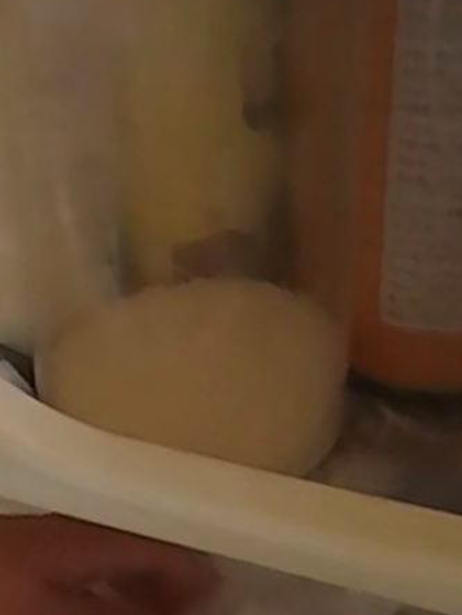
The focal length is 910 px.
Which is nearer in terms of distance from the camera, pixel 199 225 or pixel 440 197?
pixel 440 197

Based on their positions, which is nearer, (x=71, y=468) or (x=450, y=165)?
(x=71, y=468)

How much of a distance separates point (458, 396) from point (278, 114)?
0.109 metres

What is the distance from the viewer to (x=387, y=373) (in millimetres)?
298

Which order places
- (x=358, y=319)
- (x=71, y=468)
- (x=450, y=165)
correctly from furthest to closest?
1. (x=358, y=319)
2. (x=450, y=165)
3. (x=71, y=468)

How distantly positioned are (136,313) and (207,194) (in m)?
0.049

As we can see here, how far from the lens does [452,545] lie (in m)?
0.191

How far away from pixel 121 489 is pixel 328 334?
0.111m

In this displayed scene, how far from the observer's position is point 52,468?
0.719 feet

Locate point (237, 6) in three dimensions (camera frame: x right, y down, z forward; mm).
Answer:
(2, -99, 299)

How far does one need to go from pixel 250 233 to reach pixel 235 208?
10mm

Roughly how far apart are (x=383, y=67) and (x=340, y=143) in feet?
0.100

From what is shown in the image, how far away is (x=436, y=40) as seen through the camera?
0.247 meters

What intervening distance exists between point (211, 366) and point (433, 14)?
0.136 metres

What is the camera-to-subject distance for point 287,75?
0.293m

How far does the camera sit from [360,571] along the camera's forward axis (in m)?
0.197

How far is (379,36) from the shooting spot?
0.256 m

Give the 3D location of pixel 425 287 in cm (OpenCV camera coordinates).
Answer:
(6.0, -0.6, 28.1)

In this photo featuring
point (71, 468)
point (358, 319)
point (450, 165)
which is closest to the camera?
point (71, 468)

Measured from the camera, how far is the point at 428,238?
10.73 inches

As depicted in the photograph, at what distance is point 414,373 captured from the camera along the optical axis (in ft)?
0.973

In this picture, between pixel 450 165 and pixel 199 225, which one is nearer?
pixel 450 165

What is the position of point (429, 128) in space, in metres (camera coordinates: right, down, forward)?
(0.056, -0.051, 0.258)
